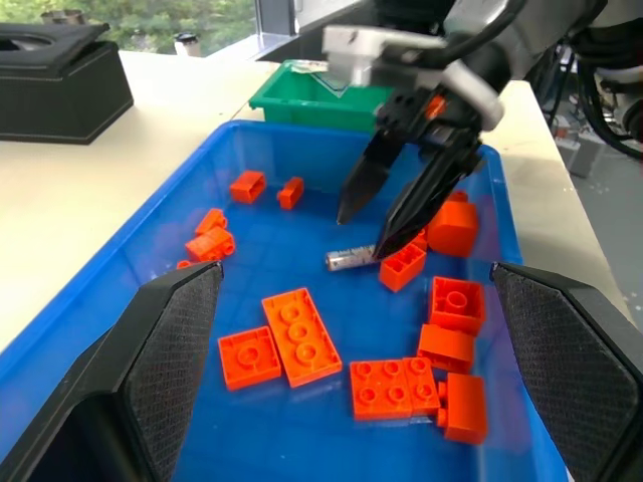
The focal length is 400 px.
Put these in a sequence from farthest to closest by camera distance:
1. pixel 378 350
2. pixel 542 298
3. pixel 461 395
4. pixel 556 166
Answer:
1. pixel 556 166
2. pixel 378 350
3. pixel 461 395
4. pixel 542 298

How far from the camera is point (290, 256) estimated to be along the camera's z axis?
11.74 inches

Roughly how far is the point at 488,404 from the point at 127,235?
0.712ft

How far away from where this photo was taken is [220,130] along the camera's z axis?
1.110 feet

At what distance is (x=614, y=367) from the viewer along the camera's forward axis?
0.197 feet

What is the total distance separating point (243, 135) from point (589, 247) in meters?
0.31

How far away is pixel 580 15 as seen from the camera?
0.23 m

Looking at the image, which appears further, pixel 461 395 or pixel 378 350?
pixel 378 350

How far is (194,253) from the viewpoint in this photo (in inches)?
11.02

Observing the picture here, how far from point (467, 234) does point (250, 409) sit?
0.18m

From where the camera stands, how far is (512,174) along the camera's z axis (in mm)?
411

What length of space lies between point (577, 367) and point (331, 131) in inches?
11.63

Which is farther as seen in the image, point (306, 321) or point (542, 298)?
point (306, 321)

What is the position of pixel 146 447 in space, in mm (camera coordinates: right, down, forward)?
(-28, 32, 62)

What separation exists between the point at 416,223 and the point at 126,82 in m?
0.48

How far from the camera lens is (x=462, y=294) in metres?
0.24

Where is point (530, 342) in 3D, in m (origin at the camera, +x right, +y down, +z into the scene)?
(0.044, 0.021, 0.083)

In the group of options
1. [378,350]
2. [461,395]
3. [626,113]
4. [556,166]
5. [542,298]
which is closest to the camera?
[542,298]

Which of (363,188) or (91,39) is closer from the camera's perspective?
(363,188)

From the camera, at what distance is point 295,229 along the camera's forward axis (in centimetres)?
32.2

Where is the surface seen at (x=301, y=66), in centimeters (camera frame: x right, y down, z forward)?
(-2.1, -19.6, 43.2)

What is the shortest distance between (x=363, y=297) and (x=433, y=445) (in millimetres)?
100

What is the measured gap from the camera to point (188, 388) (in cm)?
7.8
